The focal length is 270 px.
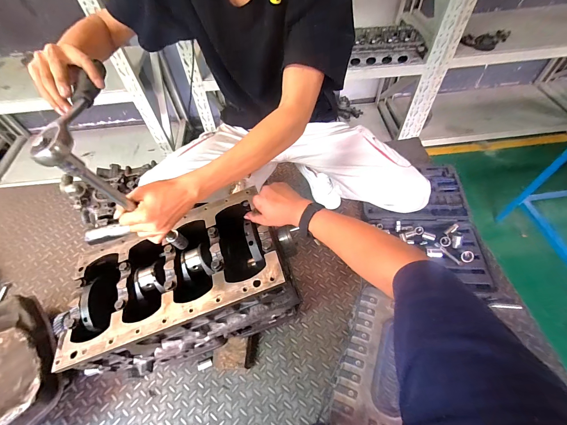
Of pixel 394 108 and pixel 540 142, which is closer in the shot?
pixel 540 142

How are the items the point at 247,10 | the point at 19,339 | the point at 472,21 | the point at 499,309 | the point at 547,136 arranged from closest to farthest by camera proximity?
the point at 247,10, the point at 19,339, the point at 499,309, the point at 547,136, the point at 472,21

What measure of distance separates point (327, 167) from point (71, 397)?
971mm

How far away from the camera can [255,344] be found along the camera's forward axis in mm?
800

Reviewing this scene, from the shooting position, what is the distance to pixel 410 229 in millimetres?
950

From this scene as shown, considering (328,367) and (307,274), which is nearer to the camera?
(328,367)

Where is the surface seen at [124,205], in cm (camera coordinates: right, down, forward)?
(-24.9, -1.1, 42.3)

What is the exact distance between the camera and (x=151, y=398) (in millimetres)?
735

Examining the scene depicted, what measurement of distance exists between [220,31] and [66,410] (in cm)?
102.0

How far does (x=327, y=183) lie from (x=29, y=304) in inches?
39.89

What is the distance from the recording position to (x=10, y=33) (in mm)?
1305

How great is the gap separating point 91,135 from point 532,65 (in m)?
3.225

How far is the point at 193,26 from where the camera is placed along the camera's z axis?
1.881 feet

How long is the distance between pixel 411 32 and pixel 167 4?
1.349 m

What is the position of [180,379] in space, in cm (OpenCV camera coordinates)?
(-29.0, 47.0, 76.1)

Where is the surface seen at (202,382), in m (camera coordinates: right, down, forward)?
(-0.228, 0.474, 0.755)

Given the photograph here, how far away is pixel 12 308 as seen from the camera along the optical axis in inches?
30.01

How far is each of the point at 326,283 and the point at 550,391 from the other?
73.7cm

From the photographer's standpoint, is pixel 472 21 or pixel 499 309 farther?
pixel 472 21

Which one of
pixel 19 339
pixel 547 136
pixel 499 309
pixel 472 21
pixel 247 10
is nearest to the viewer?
pixel 247 10

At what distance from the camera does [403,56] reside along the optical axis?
1430mm

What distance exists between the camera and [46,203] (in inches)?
43.31

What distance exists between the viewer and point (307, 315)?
84.9cm
